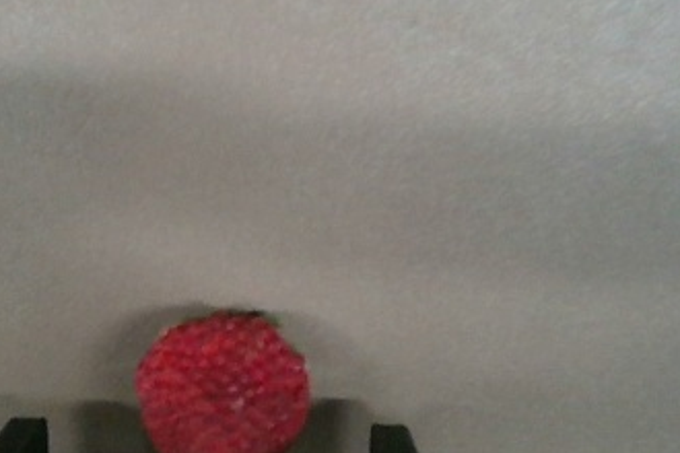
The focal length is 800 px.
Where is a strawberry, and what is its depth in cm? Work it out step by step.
Location: (221, 381)
Edges: (139, 397), (308, 397)
Apparent span = 308 - 139 = 169 px
True span ≈ 3.2 cm
Distance from the camera = focal length * true span / apparent span = 800 * 3.2 / 169 = 15.1 cm
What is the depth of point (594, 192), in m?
0.15
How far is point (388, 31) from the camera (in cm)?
15.0
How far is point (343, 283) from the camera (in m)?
0.16
